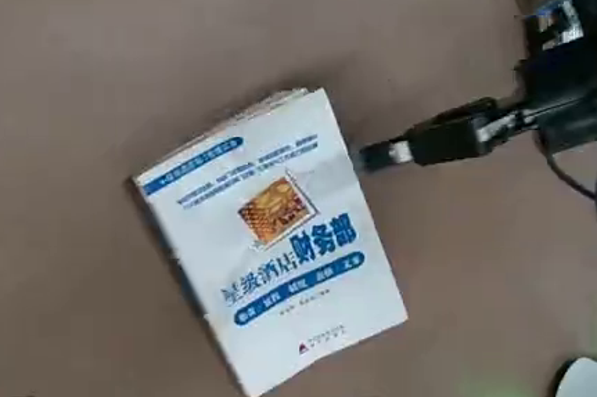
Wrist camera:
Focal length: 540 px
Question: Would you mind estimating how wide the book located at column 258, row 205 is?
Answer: 169 mm

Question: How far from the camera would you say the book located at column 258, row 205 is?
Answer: 456 mm

